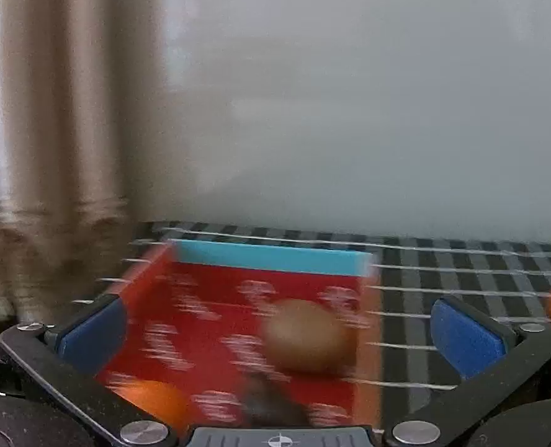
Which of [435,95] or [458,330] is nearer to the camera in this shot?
[458,330]

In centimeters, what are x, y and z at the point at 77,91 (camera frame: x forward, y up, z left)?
(53.8, 16.5, 25.3)

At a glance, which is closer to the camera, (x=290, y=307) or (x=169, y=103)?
(x=290, y=307)

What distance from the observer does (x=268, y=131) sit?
0.567m

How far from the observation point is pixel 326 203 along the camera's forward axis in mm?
576

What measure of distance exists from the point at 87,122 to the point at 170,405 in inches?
17.13

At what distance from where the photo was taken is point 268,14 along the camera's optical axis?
1.711 ft

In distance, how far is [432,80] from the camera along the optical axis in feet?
1.635

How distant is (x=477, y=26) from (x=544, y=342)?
488 millimetres

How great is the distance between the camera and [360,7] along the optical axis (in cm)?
49.3

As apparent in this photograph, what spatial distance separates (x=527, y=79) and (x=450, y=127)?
11.3 cm

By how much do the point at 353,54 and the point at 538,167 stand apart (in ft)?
0.860

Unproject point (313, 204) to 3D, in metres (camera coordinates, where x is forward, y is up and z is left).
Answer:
(0.581, 0.023, -0.047)

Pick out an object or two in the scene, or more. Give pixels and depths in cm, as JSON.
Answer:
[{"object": "brown fruit", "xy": [308, 334], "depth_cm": 28.7}, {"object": "red box", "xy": [219, 318], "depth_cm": 37.2}]

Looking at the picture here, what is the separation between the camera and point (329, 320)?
0.966 feet

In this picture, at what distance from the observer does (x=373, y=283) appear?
0.316 m

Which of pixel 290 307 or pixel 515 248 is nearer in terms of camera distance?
pixel 290 307

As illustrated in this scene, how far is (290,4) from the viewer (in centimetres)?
51.2
